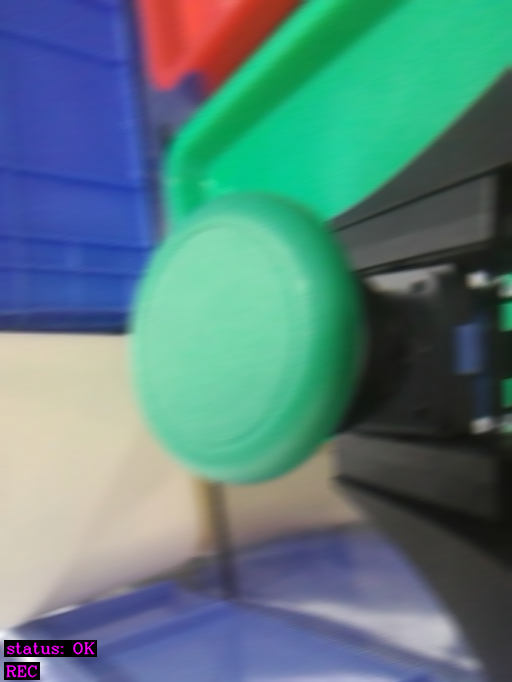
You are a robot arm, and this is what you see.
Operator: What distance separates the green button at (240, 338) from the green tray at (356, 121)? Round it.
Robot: 31 cm.
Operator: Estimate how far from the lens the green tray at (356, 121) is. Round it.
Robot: 34 cm.
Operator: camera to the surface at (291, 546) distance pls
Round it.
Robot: 41 cm.
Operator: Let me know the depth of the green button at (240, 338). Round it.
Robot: 7 cm.
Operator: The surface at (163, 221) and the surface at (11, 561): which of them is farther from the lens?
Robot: The surface at (163, 221).
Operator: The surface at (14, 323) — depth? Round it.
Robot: 47 cm.
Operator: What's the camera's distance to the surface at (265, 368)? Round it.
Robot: 7 cm.
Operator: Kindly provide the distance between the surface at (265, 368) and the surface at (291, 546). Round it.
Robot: 38 cm.
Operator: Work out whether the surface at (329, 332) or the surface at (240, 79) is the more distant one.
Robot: The surface at (240, 79).
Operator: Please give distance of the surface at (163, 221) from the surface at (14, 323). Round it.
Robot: 18 cm.
